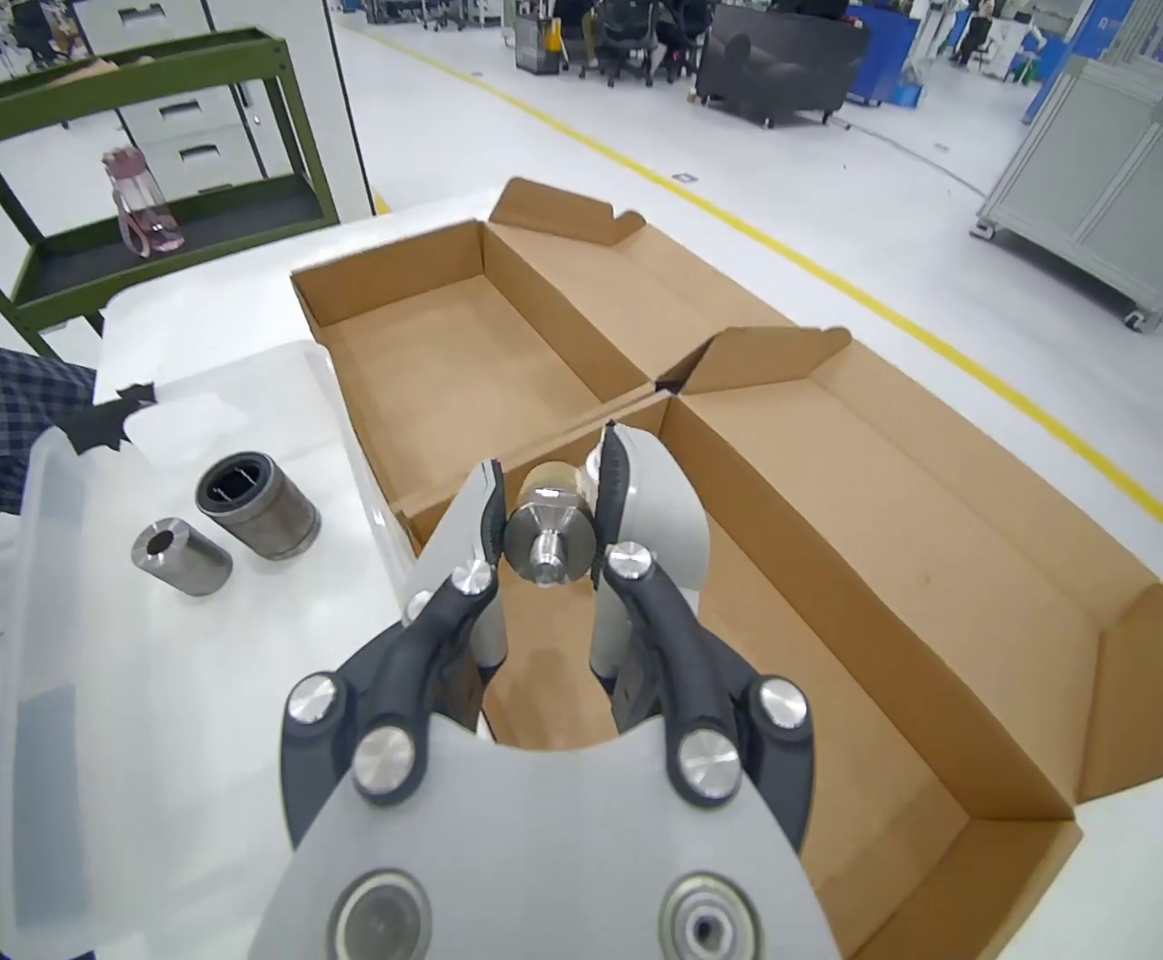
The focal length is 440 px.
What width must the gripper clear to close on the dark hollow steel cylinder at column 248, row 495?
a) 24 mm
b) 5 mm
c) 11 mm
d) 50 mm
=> d)
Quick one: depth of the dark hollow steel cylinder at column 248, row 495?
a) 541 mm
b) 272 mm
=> b)
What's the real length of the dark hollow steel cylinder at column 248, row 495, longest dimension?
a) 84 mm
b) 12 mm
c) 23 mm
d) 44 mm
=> a)
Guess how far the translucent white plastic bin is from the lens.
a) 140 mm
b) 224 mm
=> b)
